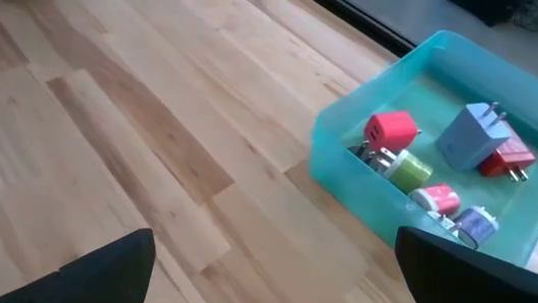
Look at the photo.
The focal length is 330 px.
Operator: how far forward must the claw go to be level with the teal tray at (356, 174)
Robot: 16.2 centimeters in the pointing direction.
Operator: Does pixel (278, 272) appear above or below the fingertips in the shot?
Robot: In the shot, pixel (278, 272) is below the fingertips.
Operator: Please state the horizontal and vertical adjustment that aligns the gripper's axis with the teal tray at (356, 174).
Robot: Move the gripper 7.6 centimeters to the right and 3.4 centimeters down.
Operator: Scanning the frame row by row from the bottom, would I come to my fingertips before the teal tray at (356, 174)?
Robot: Yes.
